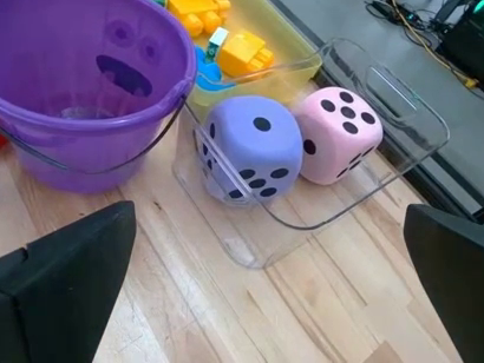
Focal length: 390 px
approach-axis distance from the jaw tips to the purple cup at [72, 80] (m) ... 0.278
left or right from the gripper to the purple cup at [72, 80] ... left
